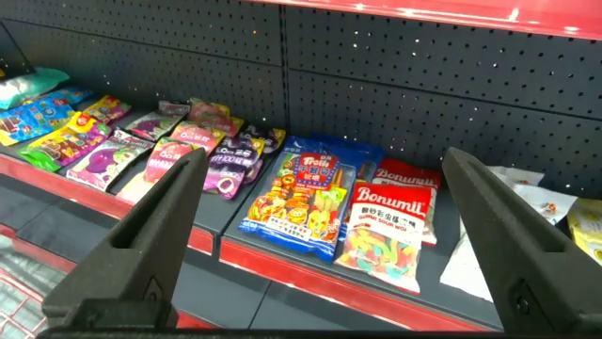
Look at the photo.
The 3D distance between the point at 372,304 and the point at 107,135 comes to 68.6 cm.
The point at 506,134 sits 53.7 cm from the camera.
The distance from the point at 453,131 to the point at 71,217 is 118.7 cm.
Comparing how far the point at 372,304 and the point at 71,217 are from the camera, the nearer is the point at 372,304.
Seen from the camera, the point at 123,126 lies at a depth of 76.1 cm.
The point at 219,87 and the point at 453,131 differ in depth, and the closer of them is the point at 453,131.
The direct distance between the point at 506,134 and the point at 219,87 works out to 59.0 cm.
